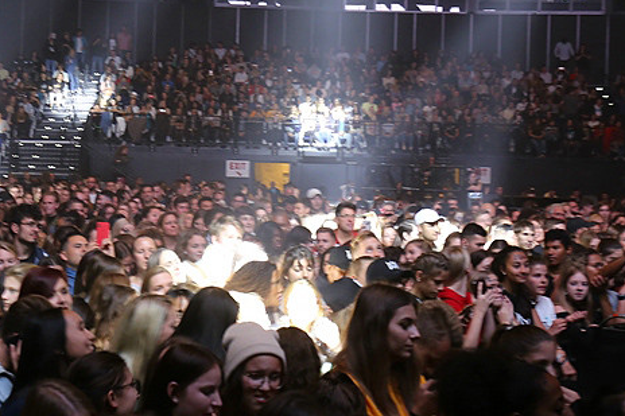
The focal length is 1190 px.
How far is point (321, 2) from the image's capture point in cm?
4223

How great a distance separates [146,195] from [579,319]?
491 inches

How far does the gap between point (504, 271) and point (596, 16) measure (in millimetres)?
34166

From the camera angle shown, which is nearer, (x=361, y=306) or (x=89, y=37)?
(x=361, y=306)

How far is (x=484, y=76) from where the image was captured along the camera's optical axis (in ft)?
122

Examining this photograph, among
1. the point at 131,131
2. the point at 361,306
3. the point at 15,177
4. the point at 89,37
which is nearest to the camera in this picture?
the point at 361,306

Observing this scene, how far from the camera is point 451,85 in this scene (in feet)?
121

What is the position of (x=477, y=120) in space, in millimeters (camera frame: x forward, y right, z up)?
(34113, 4646, 2489)

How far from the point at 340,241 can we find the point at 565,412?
9.36 m

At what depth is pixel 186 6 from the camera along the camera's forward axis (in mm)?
41704

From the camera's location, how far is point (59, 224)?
12.8m

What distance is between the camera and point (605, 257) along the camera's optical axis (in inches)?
470

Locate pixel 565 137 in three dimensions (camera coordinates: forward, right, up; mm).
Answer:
(33323, 6902, 1942)

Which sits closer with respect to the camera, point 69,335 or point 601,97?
point 69,335

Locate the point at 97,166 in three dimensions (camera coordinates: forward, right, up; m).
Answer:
(31.32, -5.70, 1.10)

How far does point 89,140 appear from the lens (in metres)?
31.5

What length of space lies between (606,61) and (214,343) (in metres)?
38.1

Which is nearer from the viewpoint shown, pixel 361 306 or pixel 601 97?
pixel 361 306

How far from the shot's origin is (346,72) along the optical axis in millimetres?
38111

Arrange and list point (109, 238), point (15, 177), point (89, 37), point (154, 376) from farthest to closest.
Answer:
point (89, 37) → point (15, 177) → point (109, 238) → point (154, 376)

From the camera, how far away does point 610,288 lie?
10.8 metres

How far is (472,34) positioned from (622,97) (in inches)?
294

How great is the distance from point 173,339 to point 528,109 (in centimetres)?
3085
